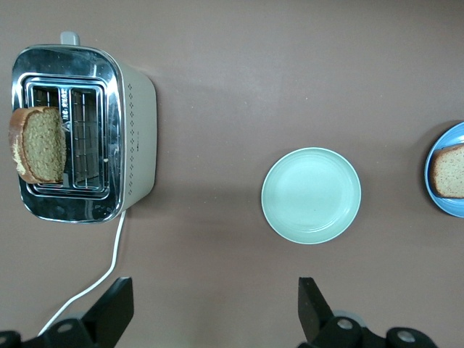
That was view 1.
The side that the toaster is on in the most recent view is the left.
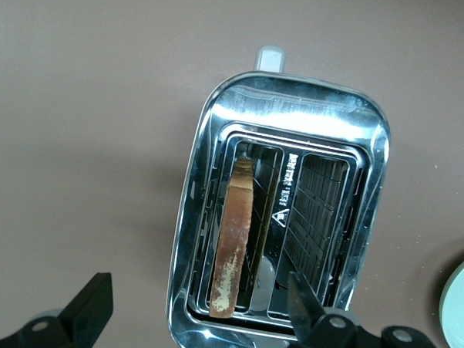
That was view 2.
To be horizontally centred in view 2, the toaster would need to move left.
